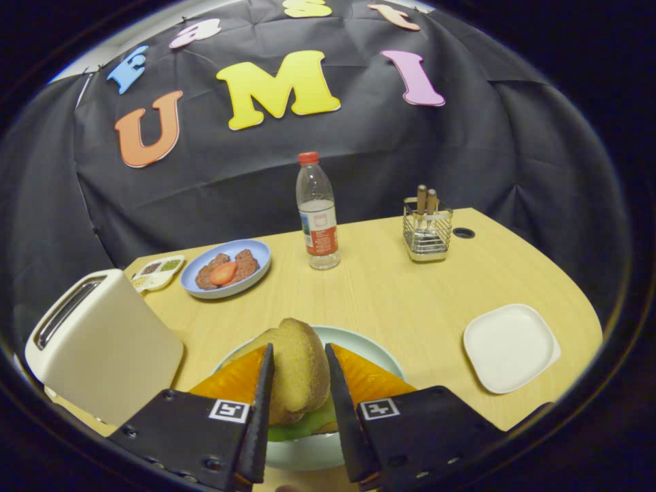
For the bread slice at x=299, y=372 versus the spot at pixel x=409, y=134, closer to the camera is the bread slice at x=299, y=372.
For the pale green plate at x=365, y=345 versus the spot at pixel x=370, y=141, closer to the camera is the pale green plate at x=365, y=345.
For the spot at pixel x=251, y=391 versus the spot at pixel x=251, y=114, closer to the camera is the spot at pixel x=251, y=391.
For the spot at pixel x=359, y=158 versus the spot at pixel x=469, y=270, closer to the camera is the spot at pixel x=469, y=270.
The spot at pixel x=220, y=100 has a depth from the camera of 49.5 cm.
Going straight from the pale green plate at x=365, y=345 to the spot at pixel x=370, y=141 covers 64.3 cm.
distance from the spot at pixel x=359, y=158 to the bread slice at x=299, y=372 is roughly 67.2 cm
